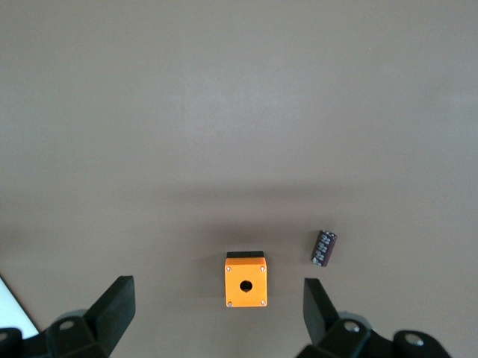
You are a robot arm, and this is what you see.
Side to side, the width of the orange cube box located at (246, 266) is about seven centimetres.
